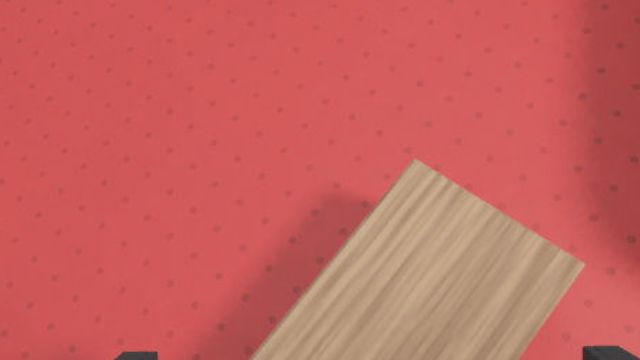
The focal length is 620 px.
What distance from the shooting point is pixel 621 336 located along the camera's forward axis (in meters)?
0.20

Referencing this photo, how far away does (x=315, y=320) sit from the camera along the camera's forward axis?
16.8 cm

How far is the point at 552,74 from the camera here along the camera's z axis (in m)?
0.24

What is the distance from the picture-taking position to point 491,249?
16.8 centimetres

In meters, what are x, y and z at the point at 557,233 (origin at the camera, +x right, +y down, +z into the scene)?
(0.081, 0.018, 0.213)

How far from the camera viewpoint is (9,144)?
27.0cm

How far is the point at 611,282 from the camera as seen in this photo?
203 millimetres

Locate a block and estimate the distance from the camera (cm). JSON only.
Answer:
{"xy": [399, 327], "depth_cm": 16.3}

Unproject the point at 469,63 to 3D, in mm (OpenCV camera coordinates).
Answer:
(59, -46, 248)

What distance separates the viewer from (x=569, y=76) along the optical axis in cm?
23.8

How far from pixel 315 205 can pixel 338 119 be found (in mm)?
38

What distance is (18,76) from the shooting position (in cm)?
28.7
